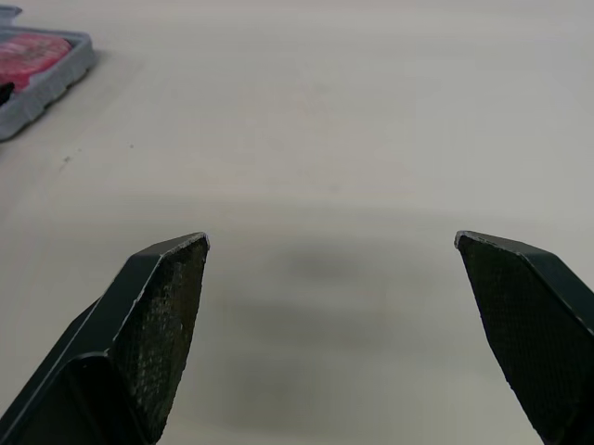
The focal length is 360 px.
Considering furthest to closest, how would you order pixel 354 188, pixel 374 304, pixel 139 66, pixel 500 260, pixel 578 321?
pixel 139 66 → pixel 354 188 → pixel 374 304 → pixel 500 260 → pixel 578 321

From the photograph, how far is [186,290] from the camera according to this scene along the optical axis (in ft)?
0.274

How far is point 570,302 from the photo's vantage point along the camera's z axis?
2.41 inches

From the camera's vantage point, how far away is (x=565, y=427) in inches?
2.42

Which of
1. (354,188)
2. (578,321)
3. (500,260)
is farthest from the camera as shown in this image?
(354,188)

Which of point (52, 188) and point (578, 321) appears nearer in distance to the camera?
point (578, 321)

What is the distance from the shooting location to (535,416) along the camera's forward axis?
0.068 meters

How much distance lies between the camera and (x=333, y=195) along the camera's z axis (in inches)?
7.43

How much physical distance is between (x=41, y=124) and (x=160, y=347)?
23.5 cm

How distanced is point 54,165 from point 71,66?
95 millimetres

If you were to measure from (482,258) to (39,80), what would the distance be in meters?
0.288

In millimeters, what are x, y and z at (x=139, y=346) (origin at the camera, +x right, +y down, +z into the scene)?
(-27, 21, 62)

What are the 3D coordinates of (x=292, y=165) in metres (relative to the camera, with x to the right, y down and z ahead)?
(-0.002, -0.033, 0.208)

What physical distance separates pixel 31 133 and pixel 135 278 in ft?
0.743

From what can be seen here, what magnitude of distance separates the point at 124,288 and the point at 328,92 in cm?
22.6

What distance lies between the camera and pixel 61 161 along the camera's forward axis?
0.216 m

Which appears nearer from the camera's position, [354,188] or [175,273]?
[175,273]

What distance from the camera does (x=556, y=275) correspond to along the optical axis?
2.65 inches

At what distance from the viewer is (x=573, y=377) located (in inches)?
2.34

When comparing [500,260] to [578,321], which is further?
[500,260]

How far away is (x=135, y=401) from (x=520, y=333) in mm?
74

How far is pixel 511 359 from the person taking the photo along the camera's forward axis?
7.6cm

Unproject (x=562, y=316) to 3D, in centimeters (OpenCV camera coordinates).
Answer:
(4.5, 1.6, 6.1)
